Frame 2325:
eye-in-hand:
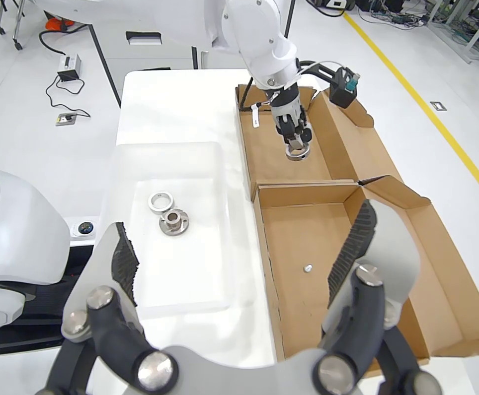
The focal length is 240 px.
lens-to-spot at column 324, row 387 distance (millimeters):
50
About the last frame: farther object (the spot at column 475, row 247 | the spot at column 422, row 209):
spot at column 475, row 247
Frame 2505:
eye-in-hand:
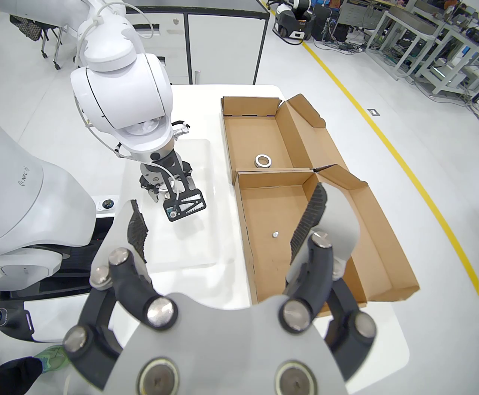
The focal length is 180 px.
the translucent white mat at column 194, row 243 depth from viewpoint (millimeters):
421
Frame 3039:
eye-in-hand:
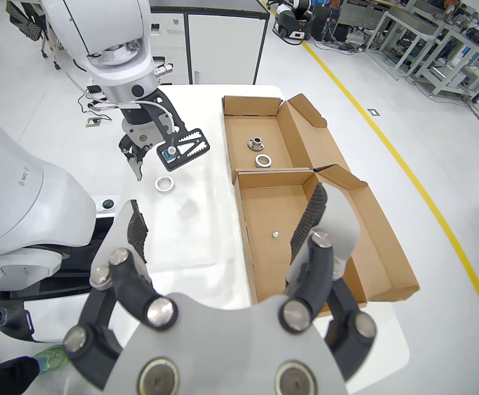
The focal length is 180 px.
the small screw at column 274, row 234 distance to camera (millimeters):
435
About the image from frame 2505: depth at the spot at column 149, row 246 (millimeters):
406
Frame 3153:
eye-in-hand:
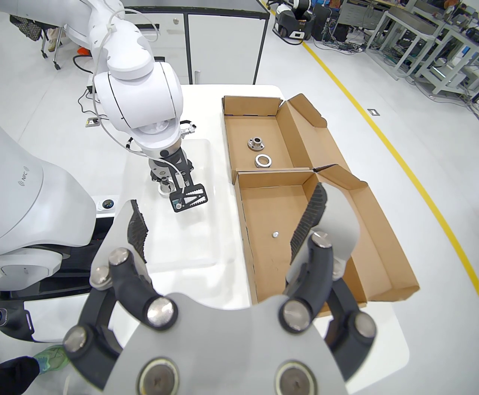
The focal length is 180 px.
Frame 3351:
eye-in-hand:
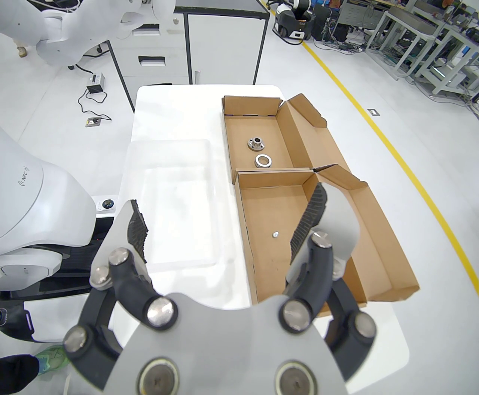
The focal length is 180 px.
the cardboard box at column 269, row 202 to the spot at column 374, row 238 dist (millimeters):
336
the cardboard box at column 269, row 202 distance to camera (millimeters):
493
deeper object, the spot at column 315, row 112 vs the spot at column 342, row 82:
spot at column 342, row 82
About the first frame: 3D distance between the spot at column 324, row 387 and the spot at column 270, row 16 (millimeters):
363
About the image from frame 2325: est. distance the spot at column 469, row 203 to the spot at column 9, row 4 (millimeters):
4863
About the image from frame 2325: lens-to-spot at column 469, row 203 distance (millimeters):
1453
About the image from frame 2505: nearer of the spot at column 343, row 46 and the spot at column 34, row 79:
spot at column 34, row 79
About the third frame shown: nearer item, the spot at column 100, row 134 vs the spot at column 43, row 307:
spot at column 43, row 307
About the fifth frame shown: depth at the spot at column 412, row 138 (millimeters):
1856
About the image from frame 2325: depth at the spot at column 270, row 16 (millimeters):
297
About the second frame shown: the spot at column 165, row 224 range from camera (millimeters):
436
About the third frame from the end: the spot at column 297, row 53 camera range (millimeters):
2731
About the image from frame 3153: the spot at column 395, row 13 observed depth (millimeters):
2348
